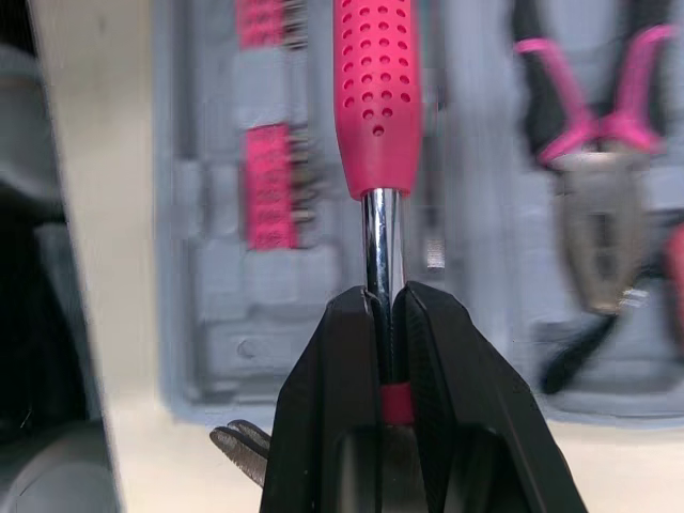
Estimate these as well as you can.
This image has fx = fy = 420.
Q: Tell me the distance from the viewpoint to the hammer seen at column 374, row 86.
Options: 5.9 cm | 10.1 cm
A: 10.1 cm
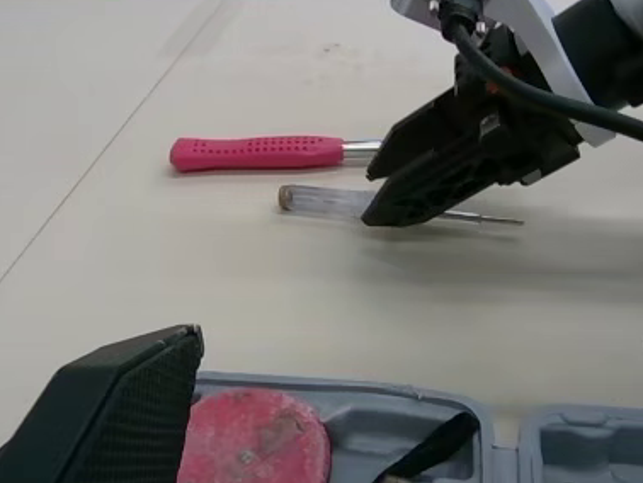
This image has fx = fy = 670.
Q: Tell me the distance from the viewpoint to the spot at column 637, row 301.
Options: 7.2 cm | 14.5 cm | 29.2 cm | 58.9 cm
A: 29.2 cm
